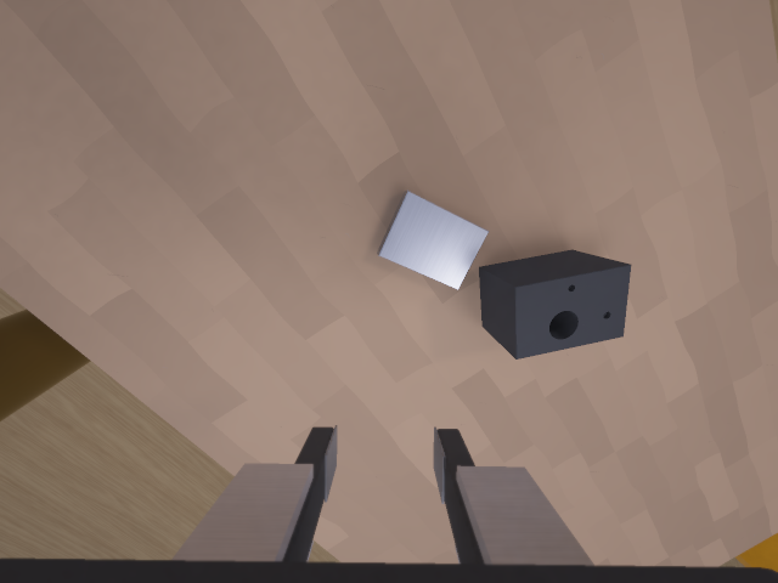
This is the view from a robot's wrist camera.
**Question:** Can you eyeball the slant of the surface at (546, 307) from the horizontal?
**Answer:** 0 deg.

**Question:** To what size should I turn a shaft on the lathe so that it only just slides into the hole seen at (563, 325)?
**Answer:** 2.2 cm.

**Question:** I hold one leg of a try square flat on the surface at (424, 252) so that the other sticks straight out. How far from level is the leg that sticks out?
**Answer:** 90 deg.

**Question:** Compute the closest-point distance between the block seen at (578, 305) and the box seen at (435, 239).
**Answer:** 1.3 cm.

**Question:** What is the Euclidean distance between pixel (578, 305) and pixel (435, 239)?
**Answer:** 10.9 cm.

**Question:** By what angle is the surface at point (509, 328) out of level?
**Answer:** 89 deg.

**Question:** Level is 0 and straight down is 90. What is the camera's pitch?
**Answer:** 71 deg.

